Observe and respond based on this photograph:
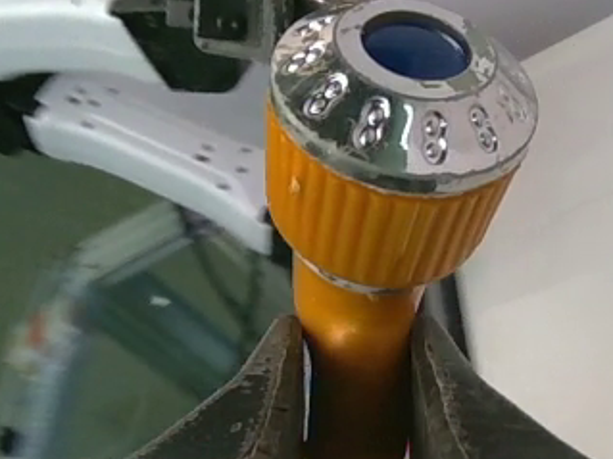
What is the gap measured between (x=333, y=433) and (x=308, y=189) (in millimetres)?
49

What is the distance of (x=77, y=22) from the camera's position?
16.96 inches

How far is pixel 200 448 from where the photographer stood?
0.276 feet

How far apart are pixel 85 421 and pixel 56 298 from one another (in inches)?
6.18

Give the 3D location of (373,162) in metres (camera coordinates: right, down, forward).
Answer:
(0.008, -0.008, 0.093)

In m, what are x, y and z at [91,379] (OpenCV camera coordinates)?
(-0.273, 0.191, 0.977)

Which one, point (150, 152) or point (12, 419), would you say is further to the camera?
point (12, 419)

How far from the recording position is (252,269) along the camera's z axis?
2.868ft

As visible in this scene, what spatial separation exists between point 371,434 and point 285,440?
36mm

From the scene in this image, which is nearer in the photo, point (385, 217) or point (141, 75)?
point (385, 217)

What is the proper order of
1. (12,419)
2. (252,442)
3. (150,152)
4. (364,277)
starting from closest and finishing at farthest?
(252,442)
(364,277)
(150,152)
(12,419)

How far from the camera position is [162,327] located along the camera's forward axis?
1048 mm

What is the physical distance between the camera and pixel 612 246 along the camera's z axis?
0.533 metres

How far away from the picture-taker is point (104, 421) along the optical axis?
3.152 feet

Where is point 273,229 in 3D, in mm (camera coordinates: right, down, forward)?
(-22, 0, 529)

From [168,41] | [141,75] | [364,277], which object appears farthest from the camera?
[141,75]

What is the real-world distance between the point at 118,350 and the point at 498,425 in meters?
1.018

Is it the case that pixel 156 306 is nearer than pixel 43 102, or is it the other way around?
pixel 43 102

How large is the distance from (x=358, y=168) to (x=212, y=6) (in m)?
0.164

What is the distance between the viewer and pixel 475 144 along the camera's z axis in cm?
9.7

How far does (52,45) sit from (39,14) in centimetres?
2.1

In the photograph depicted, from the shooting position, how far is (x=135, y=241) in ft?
3.198

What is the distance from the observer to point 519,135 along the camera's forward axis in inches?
3.95
